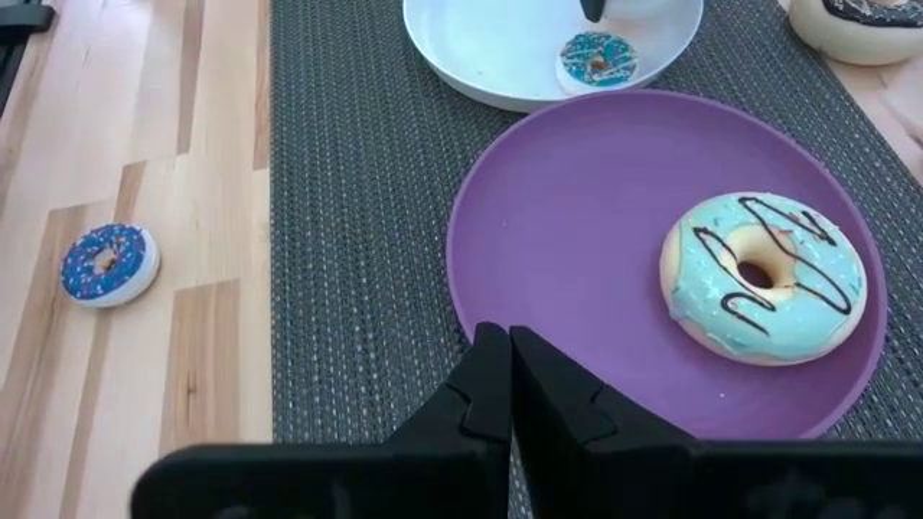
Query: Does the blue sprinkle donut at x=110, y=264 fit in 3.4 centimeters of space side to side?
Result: no
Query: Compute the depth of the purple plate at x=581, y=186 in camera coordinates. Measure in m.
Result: Depth: 0.262 meters.
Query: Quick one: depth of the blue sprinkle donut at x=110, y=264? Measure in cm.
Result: About 25.2 centimeters from the camera.
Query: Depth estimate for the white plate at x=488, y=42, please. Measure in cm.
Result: Somewhere near 32.0 centimeters.
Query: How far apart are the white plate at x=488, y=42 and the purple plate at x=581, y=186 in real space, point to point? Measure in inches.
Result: Around 5.2 inches.
